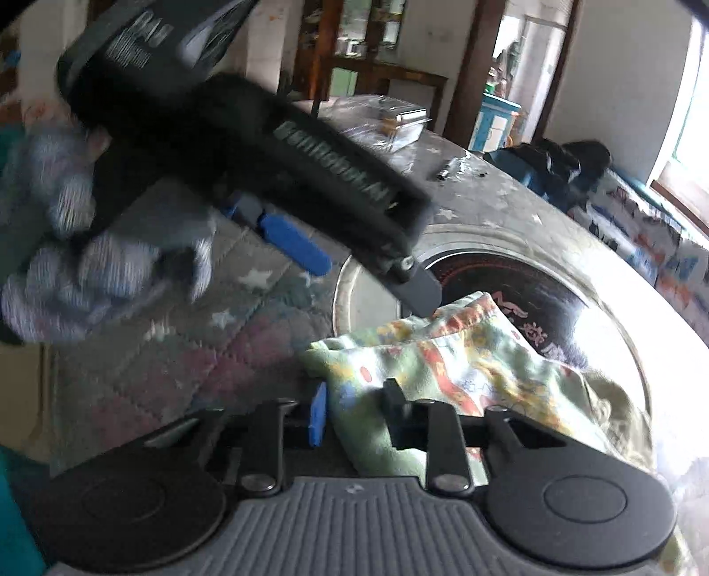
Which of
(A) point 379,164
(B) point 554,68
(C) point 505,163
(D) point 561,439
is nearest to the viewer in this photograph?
(D) point 561,439

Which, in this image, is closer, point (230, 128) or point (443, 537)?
point (443, 537)

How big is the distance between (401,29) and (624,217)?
8.240ft

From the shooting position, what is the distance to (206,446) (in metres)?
0.07

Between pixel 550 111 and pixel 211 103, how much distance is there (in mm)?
2330

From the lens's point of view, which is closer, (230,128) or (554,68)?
(230,128)

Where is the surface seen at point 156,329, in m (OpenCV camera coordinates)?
(-0.127, 0.014, 0.185)

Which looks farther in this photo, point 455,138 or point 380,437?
point 455,138

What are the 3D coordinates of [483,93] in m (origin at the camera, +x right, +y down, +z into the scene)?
(1.067, -1.770, 2.157)

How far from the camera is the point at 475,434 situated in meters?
0.09

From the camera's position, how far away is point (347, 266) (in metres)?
0.26

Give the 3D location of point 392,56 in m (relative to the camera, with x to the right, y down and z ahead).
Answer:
(0.344, -2.261, 2.330)

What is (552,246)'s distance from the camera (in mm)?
368

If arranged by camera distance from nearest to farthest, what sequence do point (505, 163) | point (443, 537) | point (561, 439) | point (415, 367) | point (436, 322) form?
point (443, 537) < point (561, 439) < point (415, 367) < point (436, 322) < point (505, 163)

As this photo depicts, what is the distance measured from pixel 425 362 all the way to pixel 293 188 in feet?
0.41

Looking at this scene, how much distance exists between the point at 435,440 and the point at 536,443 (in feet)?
0.09

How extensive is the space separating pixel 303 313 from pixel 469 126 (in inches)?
111.27

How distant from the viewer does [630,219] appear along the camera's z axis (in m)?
1.20

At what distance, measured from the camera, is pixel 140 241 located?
9.6 cm

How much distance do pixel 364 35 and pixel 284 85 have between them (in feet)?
5.26

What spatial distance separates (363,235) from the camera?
103 millimetres

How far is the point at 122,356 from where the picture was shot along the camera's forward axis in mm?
165

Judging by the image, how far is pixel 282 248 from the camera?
203 mm
